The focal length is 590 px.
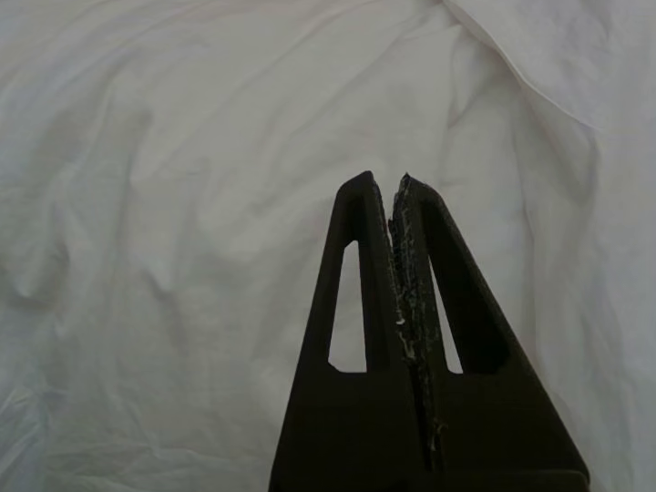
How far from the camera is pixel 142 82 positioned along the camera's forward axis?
373mm

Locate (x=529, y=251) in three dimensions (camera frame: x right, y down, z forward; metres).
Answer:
(0.112, 0.003, 0.321)

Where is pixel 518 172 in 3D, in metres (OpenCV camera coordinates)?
(0.111, -0.043, 0.335)

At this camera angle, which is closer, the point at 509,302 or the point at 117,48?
the point at 509,302

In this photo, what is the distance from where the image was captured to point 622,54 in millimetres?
302

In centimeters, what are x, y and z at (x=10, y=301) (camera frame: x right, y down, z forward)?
(-21.1, 3.6, 39.7)

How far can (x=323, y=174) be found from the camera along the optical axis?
0.329m

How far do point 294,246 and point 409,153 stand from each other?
3.30 inches

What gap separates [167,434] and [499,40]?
297 millimetres

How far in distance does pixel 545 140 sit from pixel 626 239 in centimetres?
7.1

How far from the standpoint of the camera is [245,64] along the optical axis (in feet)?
1.230

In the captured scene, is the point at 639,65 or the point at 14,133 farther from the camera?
the point at 14,133

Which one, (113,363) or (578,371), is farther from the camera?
(113,363)

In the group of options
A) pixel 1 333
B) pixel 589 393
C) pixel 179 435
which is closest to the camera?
pixel 589 393

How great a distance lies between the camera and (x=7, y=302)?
1.305ft

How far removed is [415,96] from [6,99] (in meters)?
0.269

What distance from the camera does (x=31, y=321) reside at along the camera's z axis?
400mm

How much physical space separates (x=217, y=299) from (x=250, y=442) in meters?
0.085

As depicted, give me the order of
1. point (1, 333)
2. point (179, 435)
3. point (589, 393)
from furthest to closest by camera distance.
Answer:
point (1, 333) → point (179, 435) → point (589, 393)

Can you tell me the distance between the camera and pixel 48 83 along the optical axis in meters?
0.389

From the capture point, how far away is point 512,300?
32.1cm

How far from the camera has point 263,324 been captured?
323 millimetres

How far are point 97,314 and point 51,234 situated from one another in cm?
6.7
